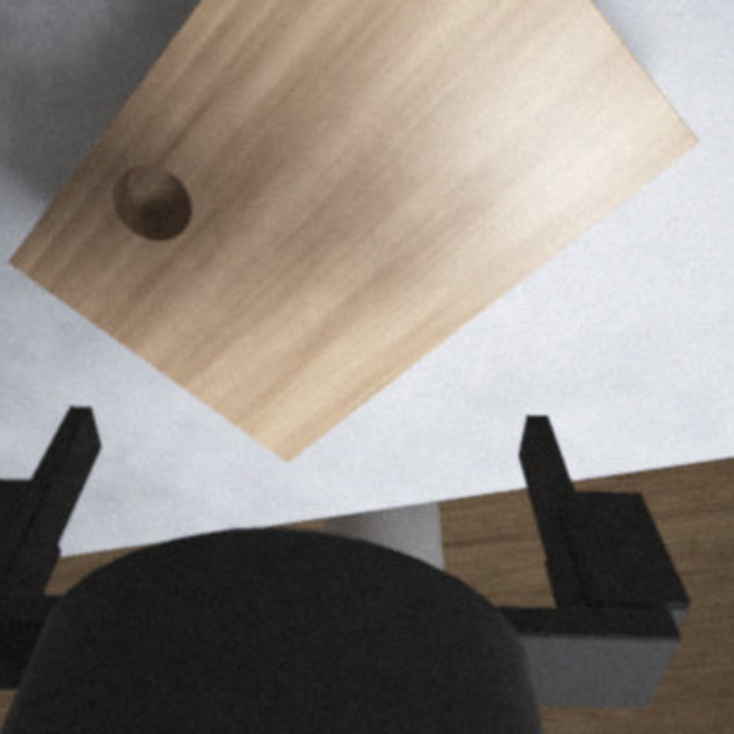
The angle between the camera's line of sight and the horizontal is 55°.
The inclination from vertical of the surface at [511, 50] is 90°.
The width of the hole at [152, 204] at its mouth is 0.024 metres.
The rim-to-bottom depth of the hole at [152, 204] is 0.015 metres.
